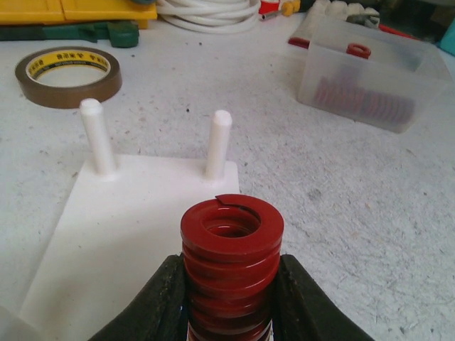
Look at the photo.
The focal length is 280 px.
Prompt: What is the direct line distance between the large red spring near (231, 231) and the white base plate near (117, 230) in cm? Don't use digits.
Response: eleven centimetres

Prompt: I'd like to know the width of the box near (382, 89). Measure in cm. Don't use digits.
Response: fourteen centimetres

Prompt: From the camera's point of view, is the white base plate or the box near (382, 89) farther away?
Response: the box

